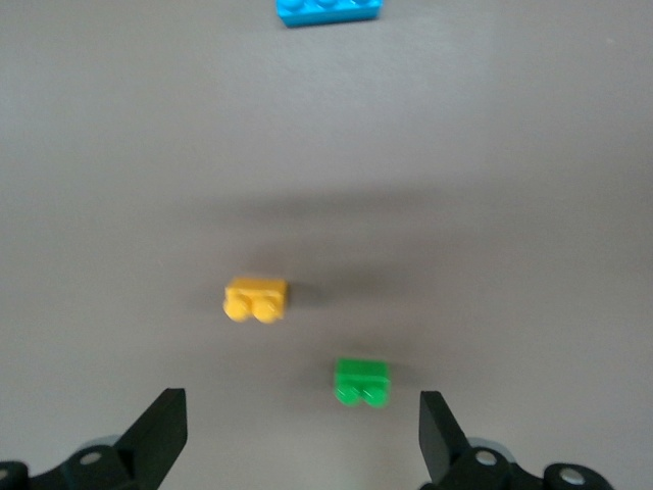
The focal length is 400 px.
the green two-stud brick @ [361, 380] side relative to gripper (left/right) = Right
the yellow block @ [250, 296] lateral displacement from the fingertips = 7.9 centimetres to the left
axial distance tip to the green two-stud brick @ [361, 380] = 29.8 centimetres
forward gripper travel left to the yellow block @ [250, 296] = 28.0 centimetres
